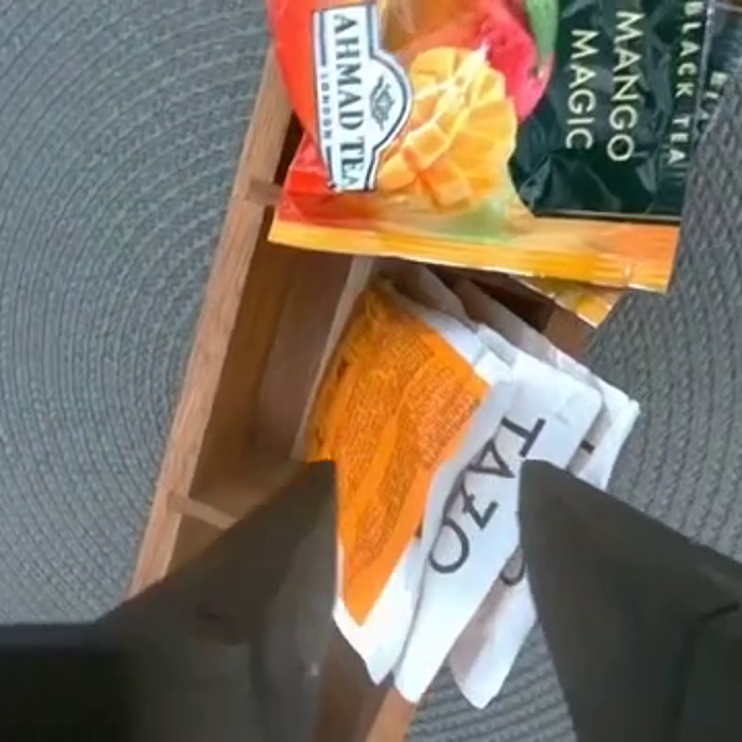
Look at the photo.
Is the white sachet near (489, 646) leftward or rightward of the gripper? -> Right.
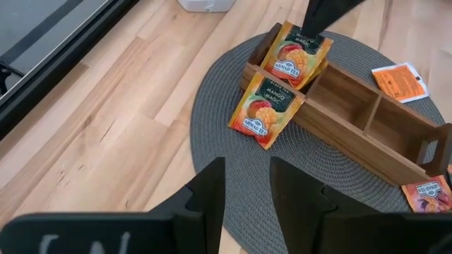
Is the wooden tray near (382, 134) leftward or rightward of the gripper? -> Right.
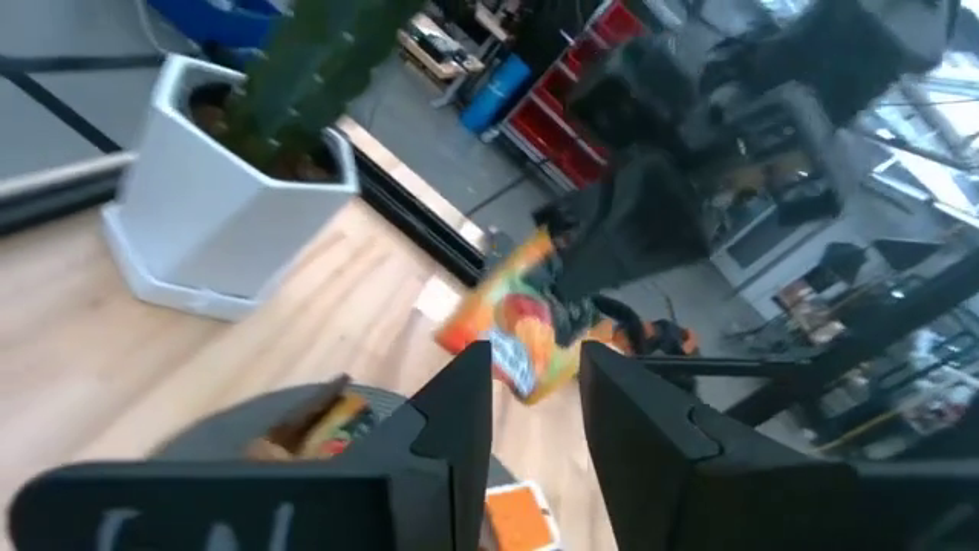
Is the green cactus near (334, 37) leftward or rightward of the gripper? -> Left.
